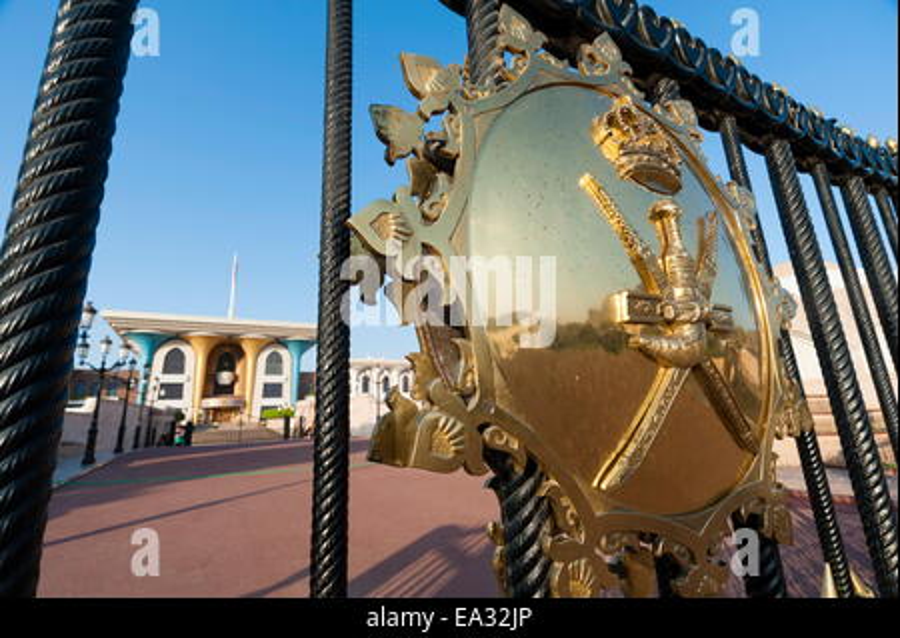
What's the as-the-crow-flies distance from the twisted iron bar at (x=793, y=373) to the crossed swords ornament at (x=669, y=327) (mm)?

Somewhere around 369 mm.

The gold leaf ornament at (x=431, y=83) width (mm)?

Around 56 mm, I'd say.

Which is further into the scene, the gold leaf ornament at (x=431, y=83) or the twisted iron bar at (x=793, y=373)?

My answer is the twisted iron bar.

